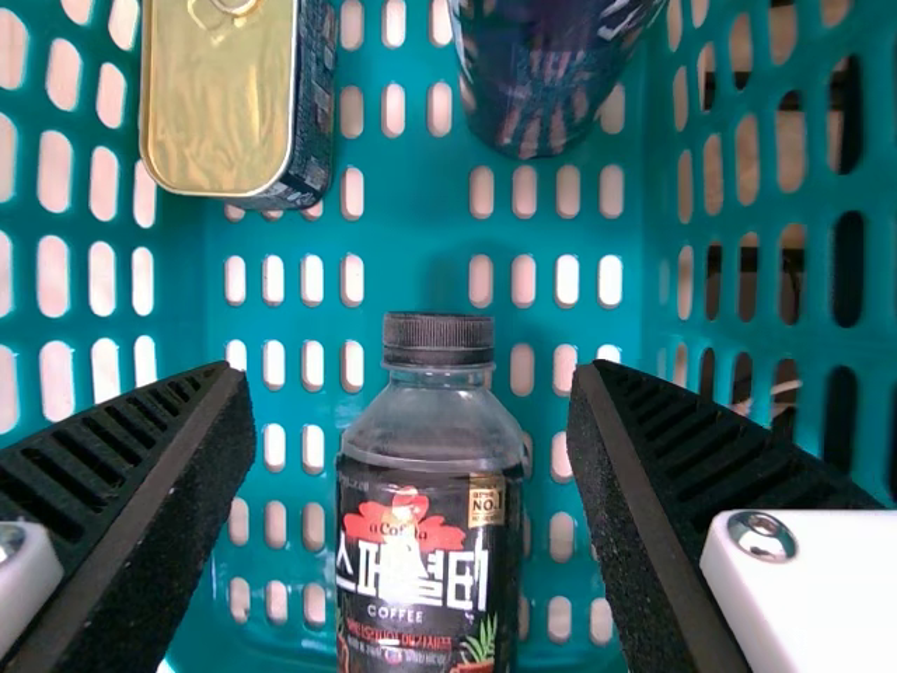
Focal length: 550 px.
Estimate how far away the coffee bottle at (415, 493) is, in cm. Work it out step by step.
Real size ~ 6.0 cm
Endpoints: (337, 493), (522, 493)
Size in pixels = 522 - 337 = 185 px
Depth = focal length * real size / size in pixels = 550 * 6.0 / 185 = 17.8 cm
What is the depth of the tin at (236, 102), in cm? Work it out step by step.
Real size ~ 6.9 cm
Endpoints: (141, 100), (333, 106)
Size in pixels = sqrt((333 - 141)**2 + (106 - 100)**2) = 192 px
Depth = focal length * real size / size in pixels = 550 * 6.9 / 192 = 19.8 cm
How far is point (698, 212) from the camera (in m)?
0.182
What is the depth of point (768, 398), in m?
0.145
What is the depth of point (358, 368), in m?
0.240
